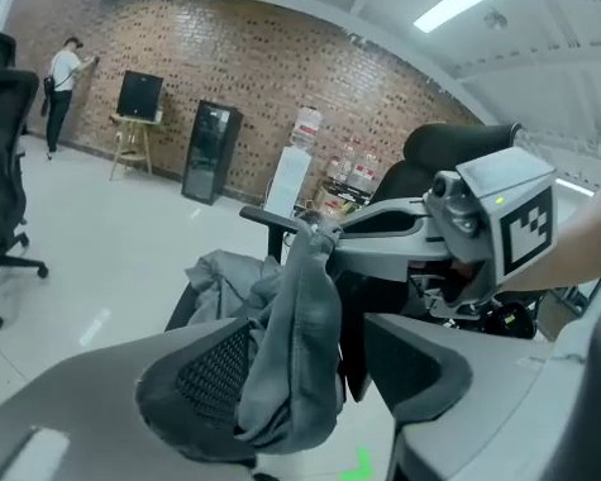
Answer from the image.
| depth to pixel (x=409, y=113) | 1.9 m |
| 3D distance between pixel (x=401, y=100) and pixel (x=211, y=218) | 2.6 m |
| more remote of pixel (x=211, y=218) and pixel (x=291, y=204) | pixel (x=291, y=204) |
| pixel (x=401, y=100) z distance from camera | 1.9 m |
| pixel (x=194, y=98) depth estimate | 1.7 m |
